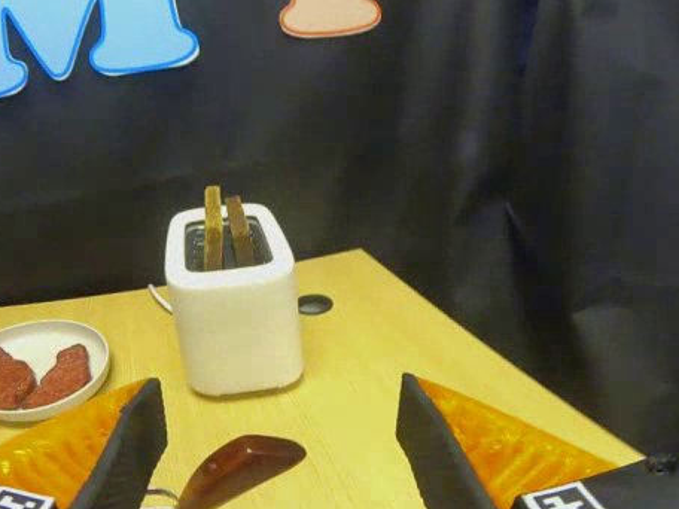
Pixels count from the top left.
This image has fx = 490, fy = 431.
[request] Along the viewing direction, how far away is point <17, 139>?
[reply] Somewhere near 55.8 centimeters.
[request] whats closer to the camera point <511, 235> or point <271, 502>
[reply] That would be point <271, 502>.
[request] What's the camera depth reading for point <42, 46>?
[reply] Approximately 51.5 centimeters.
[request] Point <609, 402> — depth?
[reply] It's 68.1 centimeters away.
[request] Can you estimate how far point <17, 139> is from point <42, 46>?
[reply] Roughly 16.1 centimeters in a straight line.
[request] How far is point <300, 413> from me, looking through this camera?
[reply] 43.4 centimeters from the camera.
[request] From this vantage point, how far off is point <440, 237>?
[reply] It's about 87.3 centimeters away.
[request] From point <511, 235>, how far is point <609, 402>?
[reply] It comes to 40.0 centimeters.
